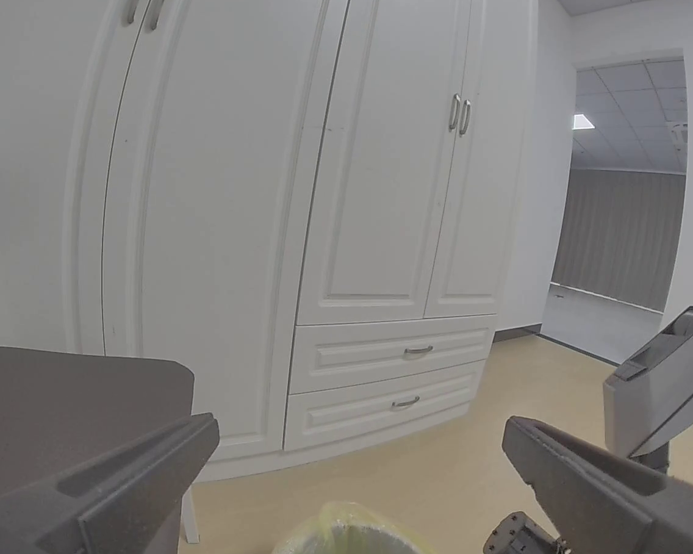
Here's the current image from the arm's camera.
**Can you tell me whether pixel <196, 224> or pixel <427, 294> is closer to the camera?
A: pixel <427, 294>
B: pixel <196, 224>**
B

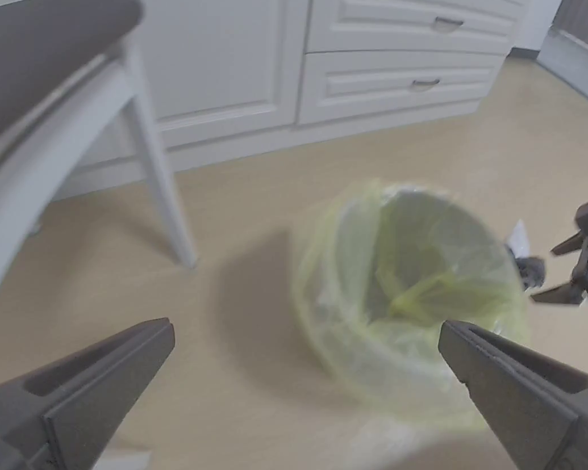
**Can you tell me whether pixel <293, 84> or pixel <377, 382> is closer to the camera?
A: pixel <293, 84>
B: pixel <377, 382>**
B

